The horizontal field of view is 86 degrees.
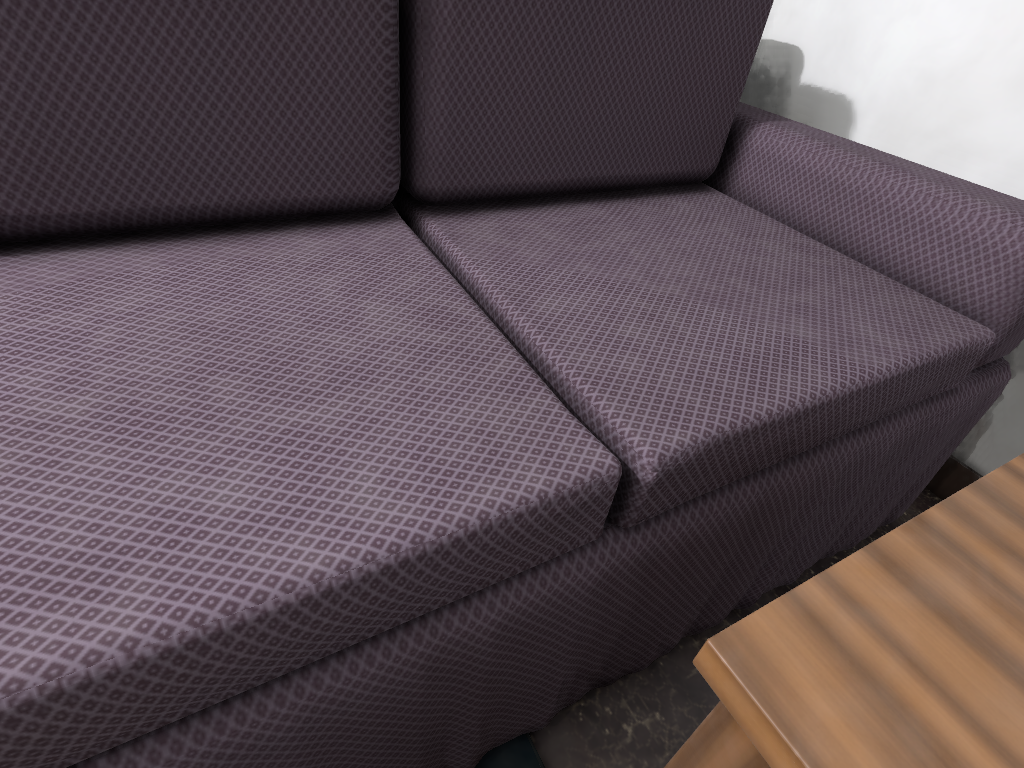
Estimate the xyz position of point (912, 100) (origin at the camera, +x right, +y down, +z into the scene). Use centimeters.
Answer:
(74.0, -52.4, 101.6)

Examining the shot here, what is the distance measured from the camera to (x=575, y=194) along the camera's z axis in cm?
92.3

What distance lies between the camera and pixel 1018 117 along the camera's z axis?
89.4 cm

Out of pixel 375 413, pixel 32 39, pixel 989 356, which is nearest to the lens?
pixel 375 413

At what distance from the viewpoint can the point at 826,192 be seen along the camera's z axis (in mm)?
880

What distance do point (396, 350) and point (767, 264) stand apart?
56.1cm

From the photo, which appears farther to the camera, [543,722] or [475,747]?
[543,722]

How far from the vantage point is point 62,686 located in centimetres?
28.4

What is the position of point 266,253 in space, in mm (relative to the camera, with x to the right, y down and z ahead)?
(-288, -153, 645)

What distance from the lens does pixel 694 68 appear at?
85.1cm

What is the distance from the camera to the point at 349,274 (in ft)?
2.06

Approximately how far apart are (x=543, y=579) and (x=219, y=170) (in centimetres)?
56.7

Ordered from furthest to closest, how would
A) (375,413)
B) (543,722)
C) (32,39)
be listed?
(543,722)
(32,39)
(375,413)

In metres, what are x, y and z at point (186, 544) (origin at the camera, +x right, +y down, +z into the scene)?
(-0.204, 0.100, 0.344)

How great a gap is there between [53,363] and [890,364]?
0.82m

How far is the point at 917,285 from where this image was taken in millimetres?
796

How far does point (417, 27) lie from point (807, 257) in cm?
62.7

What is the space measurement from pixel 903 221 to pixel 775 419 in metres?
0.49

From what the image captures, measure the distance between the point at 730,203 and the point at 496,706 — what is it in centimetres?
87.3

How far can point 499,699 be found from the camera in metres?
0.57

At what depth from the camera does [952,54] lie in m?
0.95

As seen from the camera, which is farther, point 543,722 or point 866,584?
point 543,722

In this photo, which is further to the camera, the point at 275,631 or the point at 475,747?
the point at 475,747
